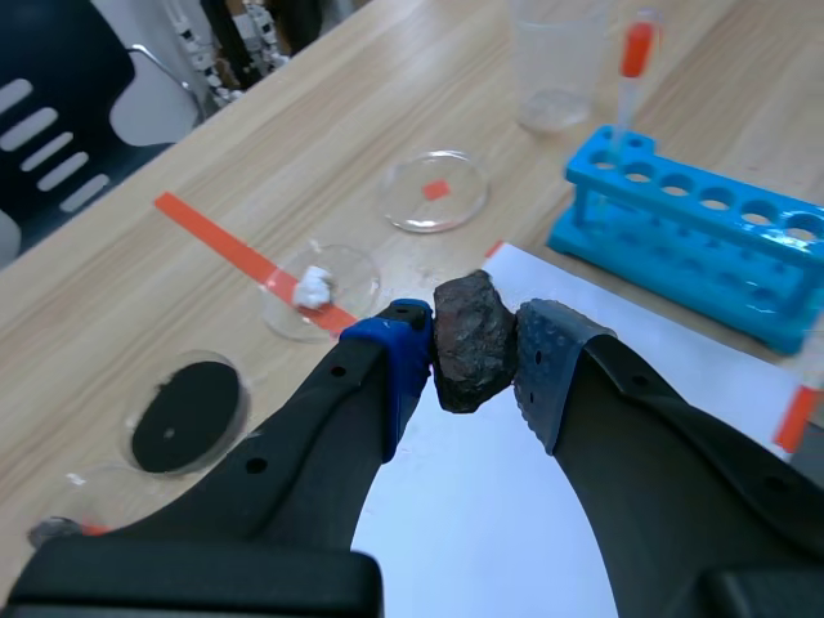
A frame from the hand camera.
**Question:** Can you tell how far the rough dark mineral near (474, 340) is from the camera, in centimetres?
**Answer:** 13.3cm.

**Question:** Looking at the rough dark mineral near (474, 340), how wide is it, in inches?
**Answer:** 0.9in.

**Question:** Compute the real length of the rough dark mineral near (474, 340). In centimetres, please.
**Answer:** 4.0cm.

